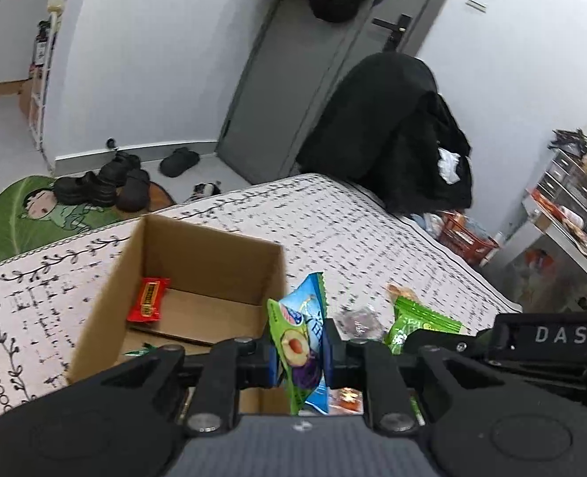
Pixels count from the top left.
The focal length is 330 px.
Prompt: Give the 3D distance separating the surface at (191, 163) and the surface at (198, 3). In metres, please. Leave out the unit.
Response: 0.780

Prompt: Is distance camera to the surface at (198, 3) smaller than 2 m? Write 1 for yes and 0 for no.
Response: 1

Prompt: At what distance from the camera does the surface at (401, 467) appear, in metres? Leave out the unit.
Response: 0.045

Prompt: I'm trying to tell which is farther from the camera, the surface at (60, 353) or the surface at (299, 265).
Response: surface at (299, 265)

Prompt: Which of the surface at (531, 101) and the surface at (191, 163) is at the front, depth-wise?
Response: surface at (531, 101)

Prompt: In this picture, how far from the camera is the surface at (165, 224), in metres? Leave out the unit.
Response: 0.317

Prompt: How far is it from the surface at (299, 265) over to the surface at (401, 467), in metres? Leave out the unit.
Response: 0.445

